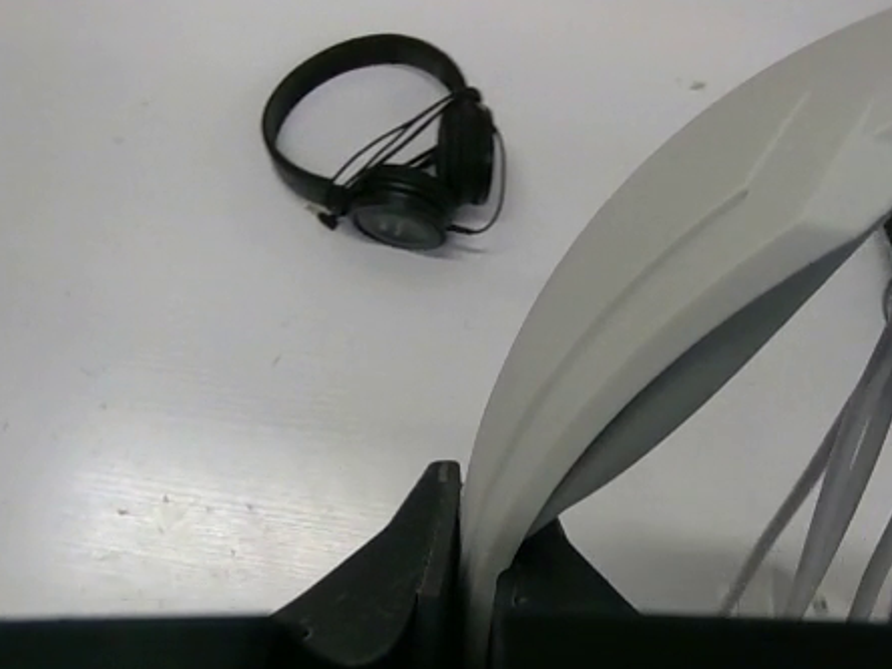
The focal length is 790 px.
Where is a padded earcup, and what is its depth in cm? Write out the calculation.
Position in the image: (465, 145)
Opposite edges: (465, 95), (465, 203)
Apparent size = 203 − 95 = 108 px
Physical size ≈ 7.2 cm
Distance from the camera = focal length × physical size ÷ apparent size = 790 × 7.2 ÷ 108 = 52.7 cm
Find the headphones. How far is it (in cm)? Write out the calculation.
Position in the image: (402, 205)
Opposite edges: (297, 194), (480, 102)
Apparent size = √((480 − 297)² + (194 − 102)²) = 205 px
Physical size ≈ 13.7 cm
Distance from the camera = focal length × physical size ÷ apparent size = 790 × 13.7 ÷ 205 = 52.8 cm
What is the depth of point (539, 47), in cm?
62.1
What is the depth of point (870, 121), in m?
0.075
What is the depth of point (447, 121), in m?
0.520
